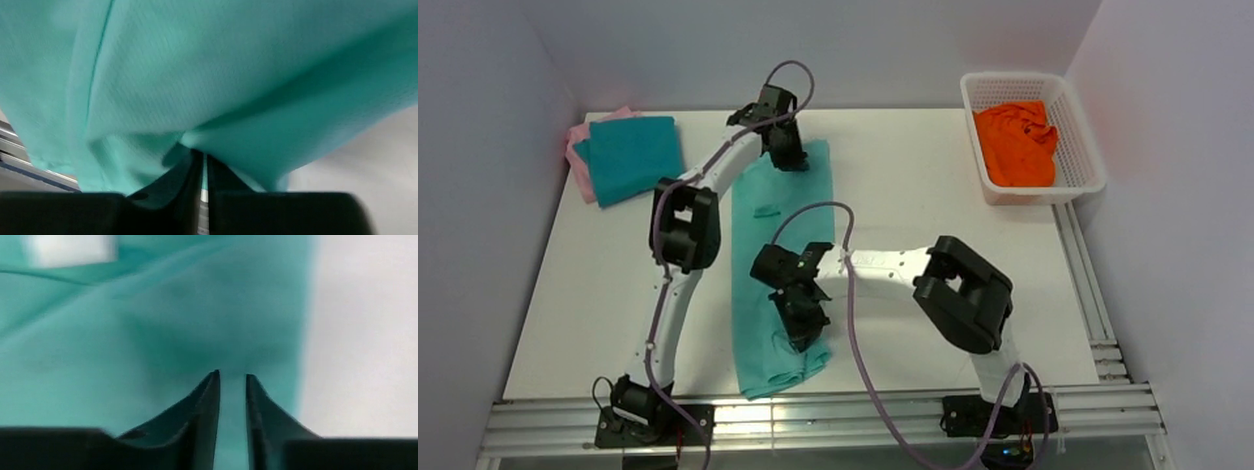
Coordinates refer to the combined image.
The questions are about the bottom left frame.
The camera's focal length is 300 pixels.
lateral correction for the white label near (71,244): left
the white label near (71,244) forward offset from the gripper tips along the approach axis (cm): 3.1
